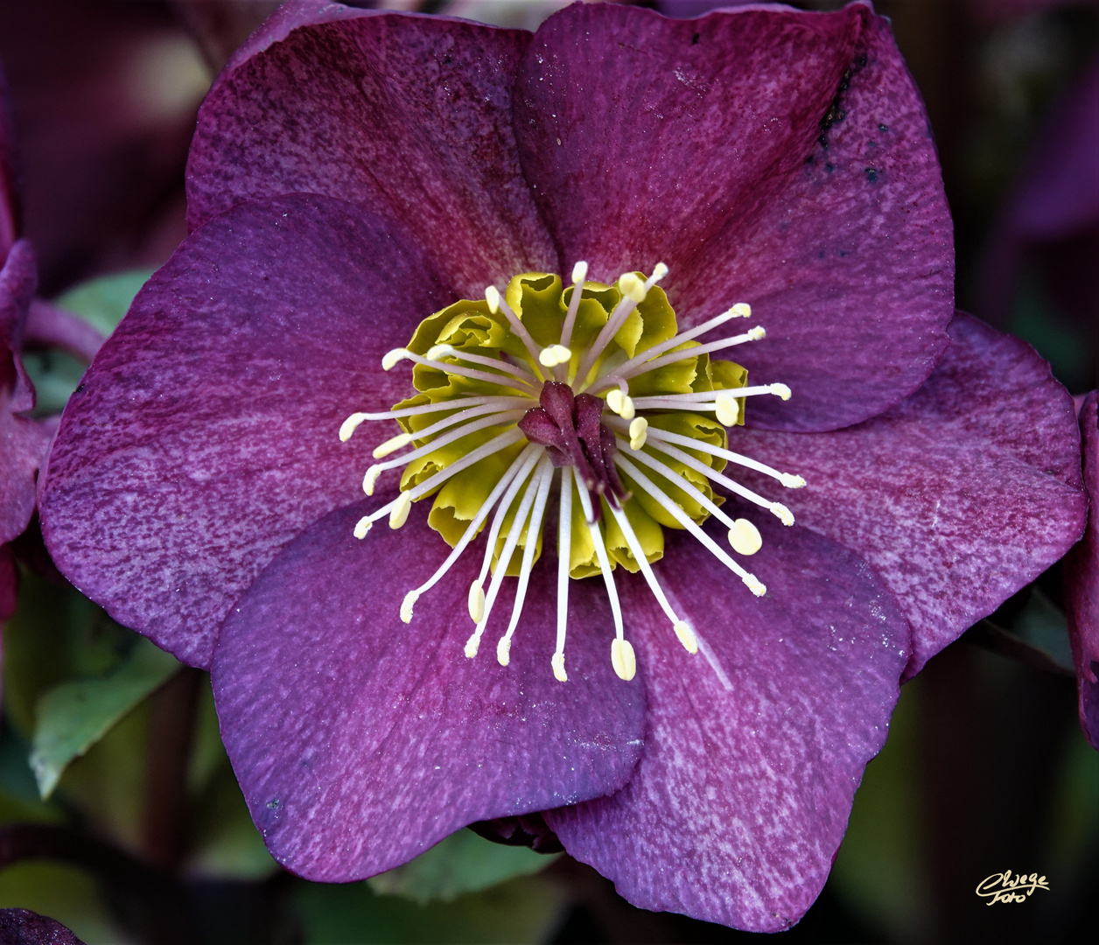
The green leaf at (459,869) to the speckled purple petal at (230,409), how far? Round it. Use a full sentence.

A string stretched from the green leaf at (459,869) to the speckled purple petal at (230,409) would measure 4 cm.

